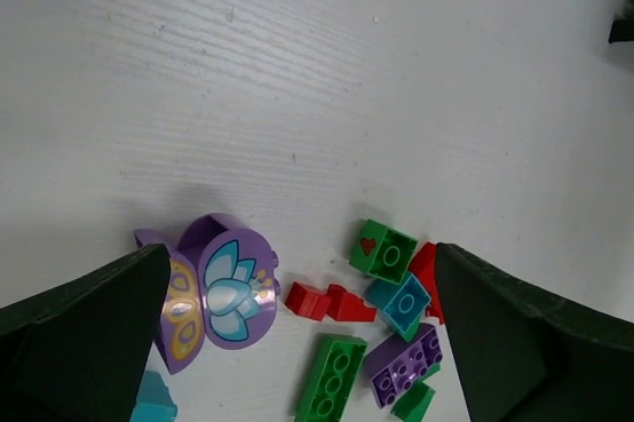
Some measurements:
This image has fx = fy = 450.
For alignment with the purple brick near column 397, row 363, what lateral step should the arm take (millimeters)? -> 63 mm to the right
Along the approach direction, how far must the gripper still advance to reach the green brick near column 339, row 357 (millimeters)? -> about 24 mm
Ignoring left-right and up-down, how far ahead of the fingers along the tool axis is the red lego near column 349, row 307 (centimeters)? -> about 4 cm
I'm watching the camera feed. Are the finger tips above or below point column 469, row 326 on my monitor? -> above
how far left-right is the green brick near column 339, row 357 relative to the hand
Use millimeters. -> 21 mm to the right
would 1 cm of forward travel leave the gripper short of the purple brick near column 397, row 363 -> yes
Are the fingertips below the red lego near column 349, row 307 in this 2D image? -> no
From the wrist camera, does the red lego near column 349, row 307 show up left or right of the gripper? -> right
